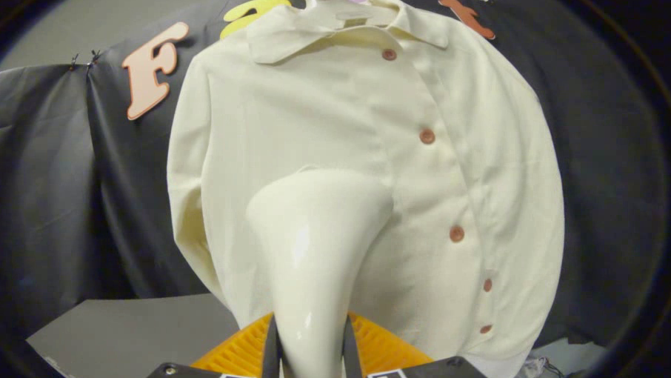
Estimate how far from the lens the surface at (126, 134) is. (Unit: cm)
47.2 centimeters
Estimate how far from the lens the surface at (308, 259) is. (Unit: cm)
12.5 centimeters
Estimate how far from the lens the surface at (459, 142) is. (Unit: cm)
20.6 centimeters
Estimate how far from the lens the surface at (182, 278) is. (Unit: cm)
53.0 centimeters
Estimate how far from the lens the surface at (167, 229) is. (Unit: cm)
52.0 centimeters
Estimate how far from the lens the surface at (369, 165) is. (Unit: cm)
19.5 centimeters
